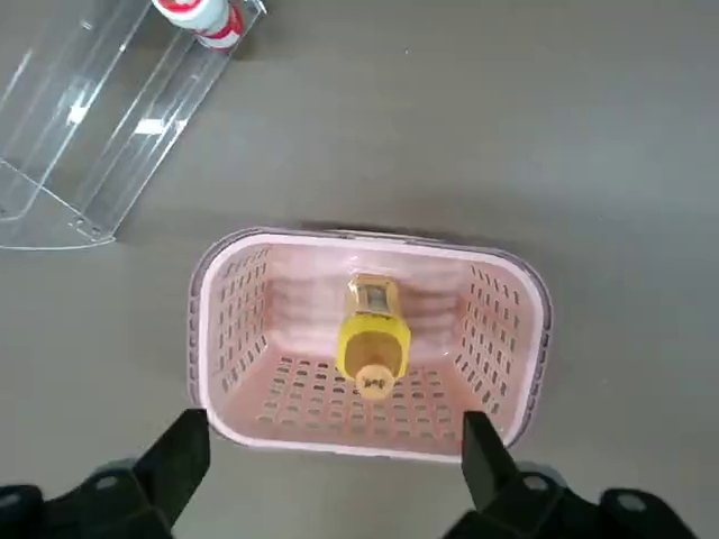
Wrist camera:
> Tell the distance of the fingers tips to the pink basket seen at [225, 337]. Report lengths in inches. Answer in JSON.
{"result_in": 11.0}
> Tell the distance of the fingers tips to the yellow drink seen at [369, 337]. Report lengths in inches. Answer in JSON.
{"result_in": 7.7}
